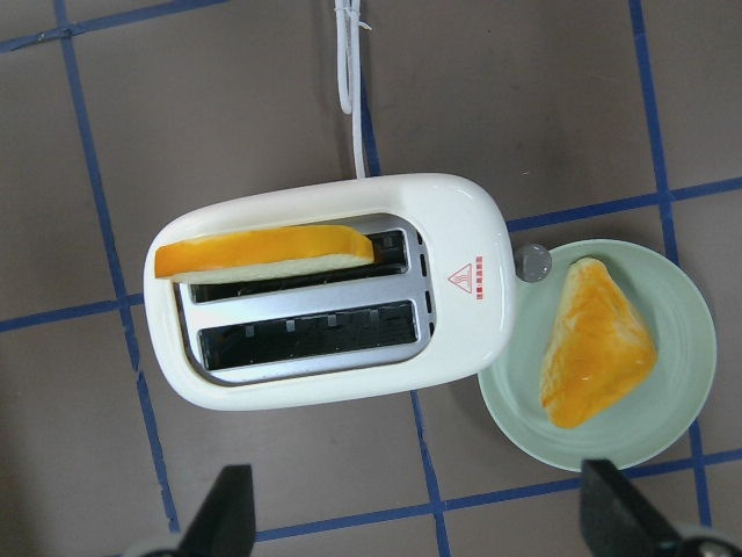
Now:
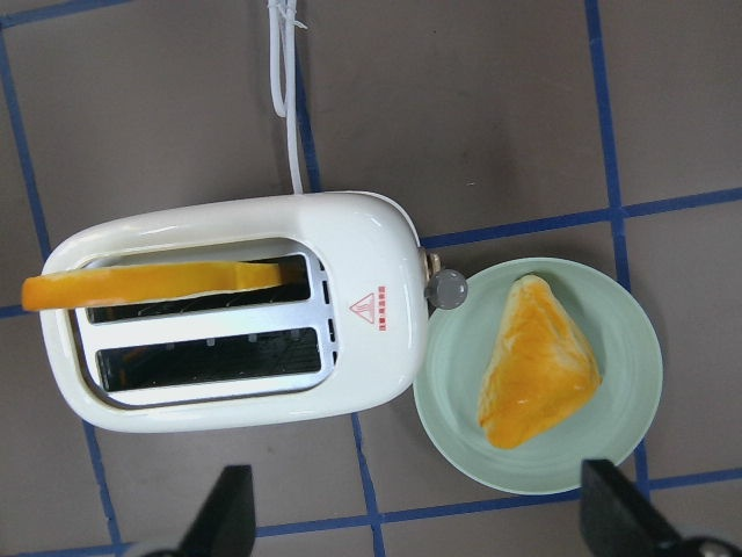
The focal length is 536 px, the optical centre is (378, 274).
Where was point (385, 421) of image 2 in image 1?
[446, 408]
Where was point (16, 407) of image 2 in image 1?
[78, 407]
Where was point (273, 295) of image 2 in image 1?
[368, 271]
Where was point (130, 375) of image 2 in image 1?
[222, 357]
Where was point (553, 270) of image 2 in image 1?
[607, 253]
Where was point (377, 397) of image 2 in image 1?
[471, 366]
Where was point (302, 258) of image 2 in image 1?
[400, 233]
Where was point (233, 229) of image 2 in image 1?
[336, 206]
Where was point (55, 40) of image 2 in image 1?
[122, 45]
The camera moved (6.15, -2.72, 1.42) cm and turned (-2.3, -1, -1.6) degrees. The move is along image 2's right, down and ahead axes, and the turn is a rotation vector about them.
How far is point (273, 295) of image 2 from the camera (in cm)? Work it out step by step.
Match in image 1: (368, 271)
Lens distortion: small
With the camera's turn undone = (368, 271) rotated by (2.3, 1, 1.6) degrees = (378, 249)
Disparity in x = 378 − 273 = 105 px
Pixels from centre = 378 − 378 = 0 px
Depth = (focal length × move right − pixels from centre × move ahead) ÷ disparity = (536 × 6.15 − 0 × 1.42) ÷ 105 = (3296.4 − 0) ÷ 105 = 3296.4 ÷ 105 = 31.4 cm
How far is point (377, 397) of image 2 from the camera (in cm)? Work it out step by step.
Match in image 1: (471, 366)
Lens distortion: small
With the camera's turn undone = (471, 366) rotated by (2.3, 1, 1.6) degrees = (478, 347)
Disparity in x = 478 − 377 = 101 px
Pixels from centre = 478 − 378 = 100 px
Depth = (focal length × move right − pixels from centre × move ahead) ÷ disparity = (536 × 6.15 − 100 × 1.42) ÷ 101 = (3296.4 − 142) ÷ 101 = 3154.4 ÷ 101 = 31.2 cm
